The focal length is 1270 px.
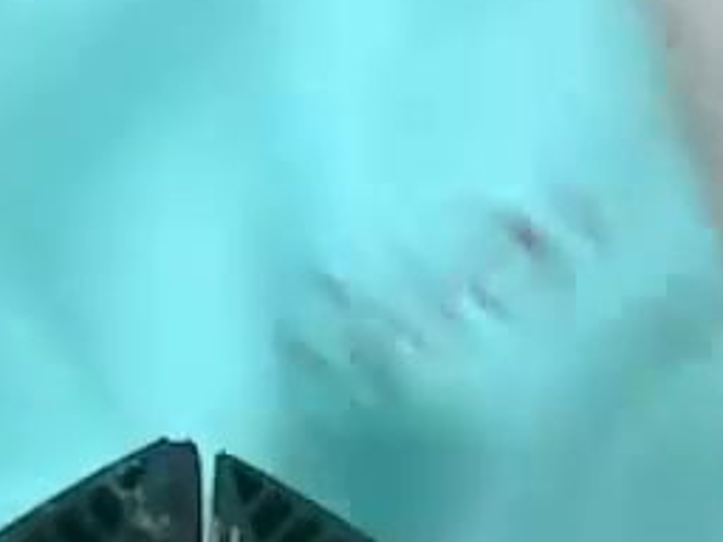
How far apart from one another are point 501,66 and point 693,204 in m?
0.038

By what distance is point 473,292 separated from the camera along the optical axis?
19.5 centimetres

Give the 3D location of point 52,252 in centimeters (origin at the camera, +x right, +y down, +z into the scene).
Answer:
(-4.4, -0.3, 18.1)

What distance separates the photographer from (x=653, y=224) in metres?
0.200

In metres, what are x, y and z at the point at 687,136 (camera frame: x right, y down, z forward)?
(0.050, -0.021, 0.200)

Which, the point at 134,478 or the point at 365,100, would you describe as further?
the point at 365,100

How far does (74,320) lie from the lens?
18.3cm

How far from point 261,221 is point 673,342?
6.9cm

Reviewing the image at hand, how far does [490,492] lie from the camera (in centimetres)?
20.2

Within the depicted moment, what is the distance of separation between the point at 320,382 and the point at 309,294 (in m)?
0.014

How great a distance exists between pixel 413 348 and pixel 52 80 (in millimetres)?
67

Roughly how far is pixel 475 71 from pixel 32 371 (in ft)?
0.258

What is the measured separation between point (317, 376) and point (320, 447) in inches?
0.44

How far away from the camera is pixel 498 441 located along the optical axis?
201 mm

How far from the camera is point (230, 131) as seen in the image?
182 millimetres

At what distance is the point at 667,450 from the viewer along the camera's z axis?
20.8 centimetres

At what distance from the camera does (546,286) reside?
198mm

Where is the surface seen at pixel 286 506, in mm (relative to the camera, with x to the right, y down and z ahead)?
(-7, 23, 126)

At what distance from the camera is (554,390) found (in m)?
0.201
